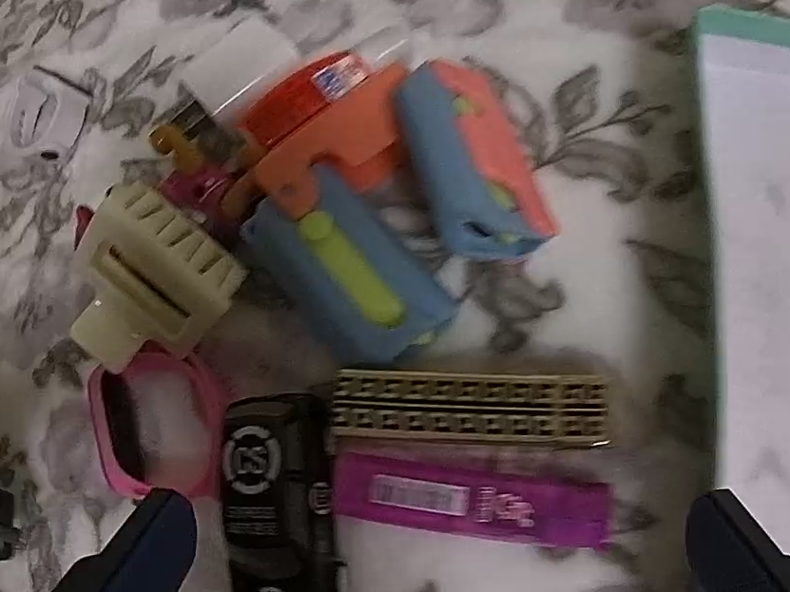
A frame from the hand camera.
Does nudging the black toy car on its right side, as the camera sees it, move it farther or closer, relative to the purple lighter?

farther

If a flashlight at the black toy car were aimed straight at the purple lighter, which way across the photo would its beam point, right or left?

right

